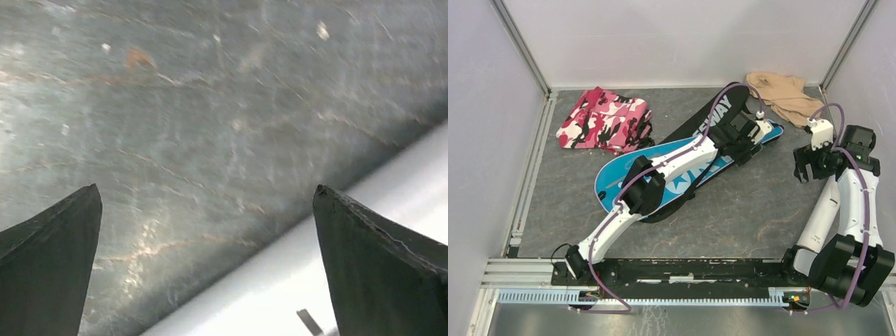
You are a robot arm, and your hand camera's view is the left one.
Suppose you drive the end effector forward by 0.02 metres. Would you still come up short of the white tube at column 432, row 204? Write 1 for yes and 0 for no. 1
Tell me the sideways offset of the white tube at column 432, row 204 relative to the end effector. right 13.3 centimetres
